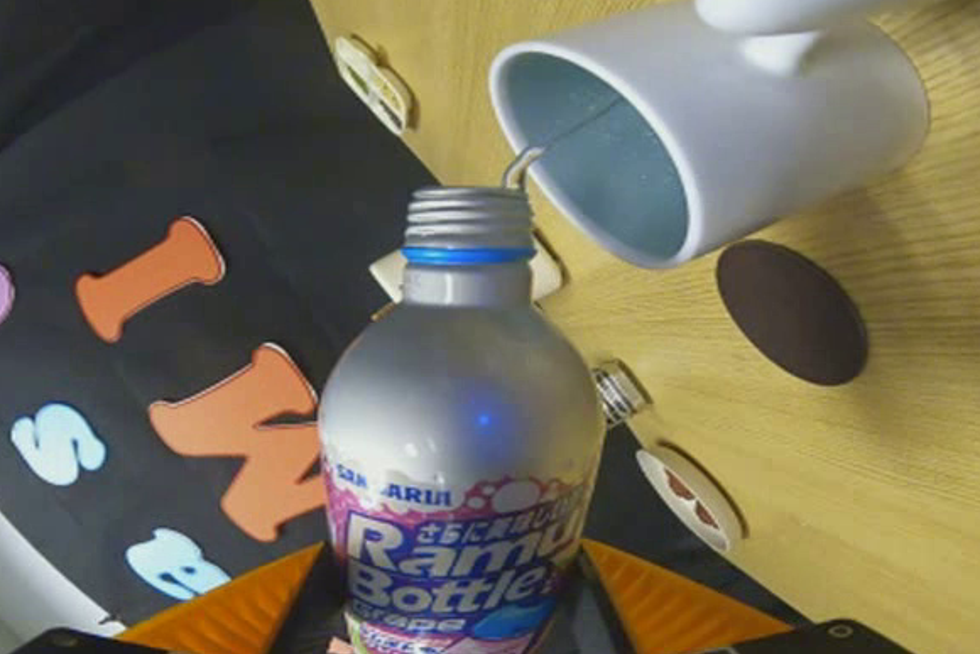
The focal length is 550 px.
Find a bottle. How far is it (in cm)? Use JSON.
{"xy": [462, 406], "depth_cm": 10.1}
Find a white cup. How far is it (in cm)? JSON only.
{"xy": [725, 105], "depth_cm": 8.3}
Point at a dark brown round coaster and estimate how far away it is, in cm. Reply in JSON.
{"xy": [784, 299], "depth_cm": 23.4}
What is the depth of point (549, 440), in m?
0.10
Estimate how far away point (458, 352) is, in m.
0.10
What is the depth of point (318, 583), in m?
0.13
